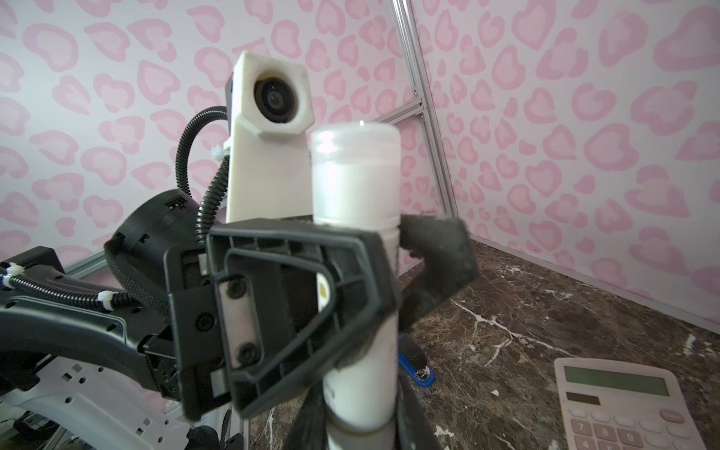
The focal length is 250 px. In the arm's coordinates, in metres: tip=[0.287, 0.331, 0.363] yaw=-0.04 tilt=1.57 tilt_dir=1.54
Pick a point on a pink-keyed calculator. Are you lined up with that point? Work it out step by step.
Pink-keyed calculator: pixel (622, 404)
Going straight down, the gripper lands at: (355, 369)
Gap right in the picture ≈ 0.220 m
Gap up in the picture ≈ 0.120 m (measured parallel to the ground, though from here the point appears below the landing spot)
Picture right, in the arm's axes = (cos(yaw), sin(yaw)) = (cos(-0.04), sin(-0.04)) = (0.999, -0.040)
Picture up, in the arm's axes = (-sin(yaw), cos(yaw)) = (0.040, 0.999)
Move = gap right · picture right + gap up · picture up = 0.220 · (0.999, -0.040) + 0.120 · (0.040, 0.999) = (0.225, 0.111) m
Goal = tip + move = (0.287, 0.331) + (0.225, 0.111) = (0.512, 0.442) m
Distance to move = √(0.225² + 0.111²) = 0.251 m
Lined up (within 0.02 m)? 0.251 ≥ 0.02, so no
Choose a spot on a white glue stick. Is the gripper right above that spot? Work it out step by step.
White glue stick: pixel (357, 183)
Going straight down, the gripper lands at: (355, 369)
Gap right in the picture ≈ 0.026 m
Gap up in the picture ≈ -0.004 m
Picture right, in the arm's axes = (cos(yaw), sin(yaw)) = (cos(-0.04), sin(-0.04)) = (0.999, -0.040)
Picture up, in the arm's axes = (-sin(yaw), cos(yaw)) = (0.040, 0.999)
Move = gap right · picture right + gap up · picture up = 0.026 · (0.999, -0.040) + (-0.004) · (0.040, 0.999) = (0.026, -0.005) m
Goal = tip + move = (0.287, 0.331) + (0.026, -0.005) = (0.313, 0.326) m
Distance to move = √(0.026² + (-0.005)²) = 0.026 m
Lined up (within 0.02 m)? 0.026 ≥ 0.02, so no
